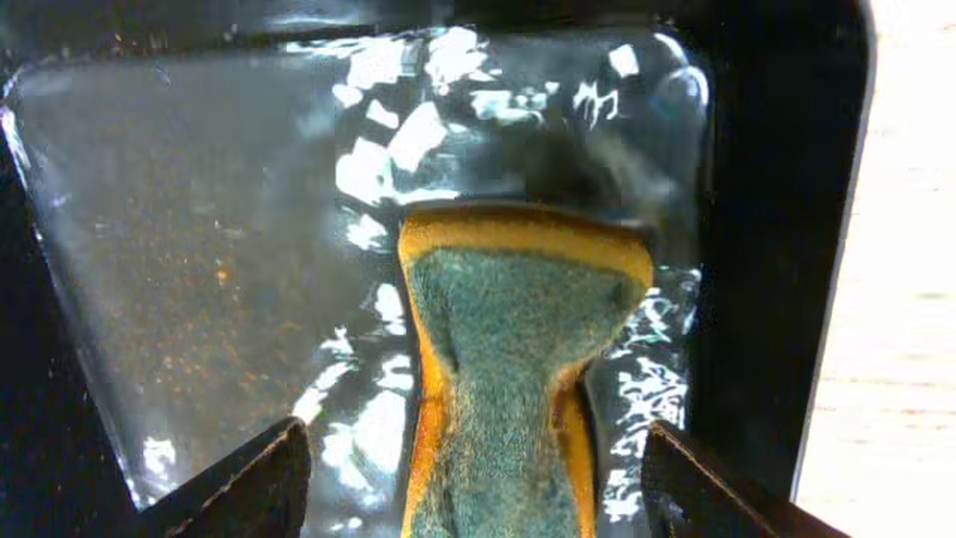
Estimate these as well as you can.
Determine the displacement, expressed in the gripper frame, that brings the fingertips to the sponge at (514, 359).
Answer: 0.3 in right, then 0.4 in up, then 0.5 in forward.
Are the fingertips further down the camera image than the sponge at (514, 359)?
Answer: Yes.
